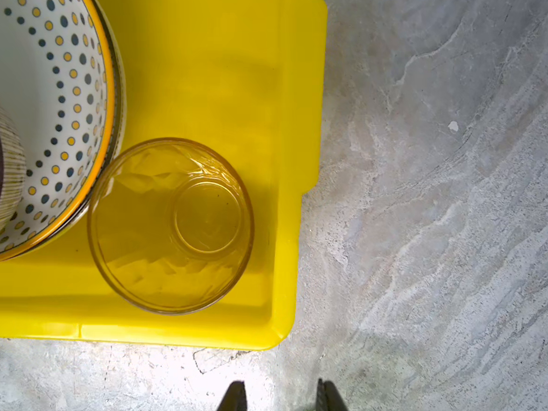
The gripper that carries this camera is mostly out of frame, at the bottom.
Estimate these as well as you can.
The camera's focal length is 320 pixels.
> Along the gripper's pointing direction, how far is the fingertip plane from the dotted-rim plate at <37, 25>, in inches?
7.0 in.
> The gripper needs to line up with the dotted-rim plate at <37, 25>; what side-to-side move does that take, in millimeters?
156 mm left, approximately.
